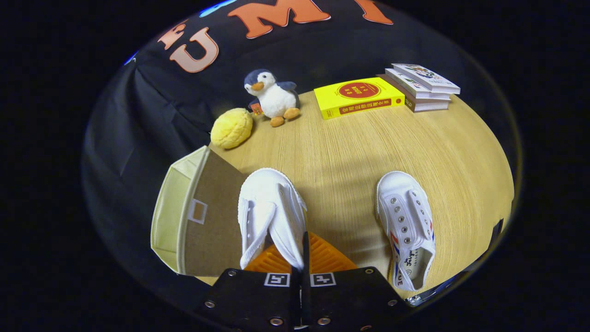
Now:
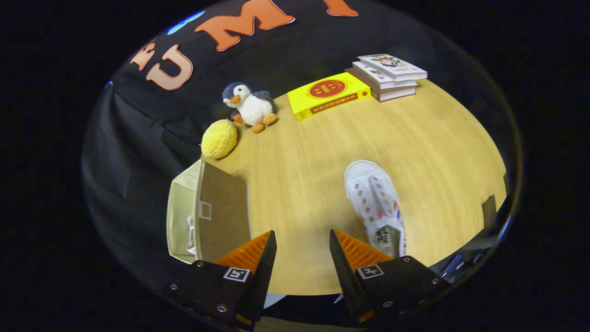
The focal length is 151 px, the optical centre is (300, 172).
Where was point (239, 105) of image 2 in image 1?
[261, 93]
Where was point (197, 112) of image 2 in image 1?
[214, 99]
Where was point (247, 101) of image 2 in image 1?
[270, 90]
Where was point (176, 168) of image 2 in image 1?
[180, 152]
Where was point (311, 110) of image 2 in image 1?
[340, 110]
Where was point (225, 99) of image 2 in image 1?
[246, 85]
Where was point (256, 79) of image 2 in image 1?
[281, 72]
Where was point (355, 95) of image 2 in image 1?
[388, 100]
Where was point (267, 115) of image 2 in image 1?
[289, 109]
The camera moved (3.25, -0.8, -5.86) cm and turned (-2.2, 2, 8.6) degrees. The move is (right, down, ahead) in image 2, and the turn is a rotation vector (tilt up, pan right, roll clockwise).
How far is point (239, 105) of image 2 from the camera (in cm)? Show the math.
Same point in image 1: (261, 93)
Lens distortion: too large to triangulate
Depth by eye: about 43.8 cm
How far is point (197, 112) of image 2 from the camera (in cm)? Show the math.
Same point in image 1: (214, 99)
Lens distortion: too large to triangulate
Depth by eye: about 73.9 cm
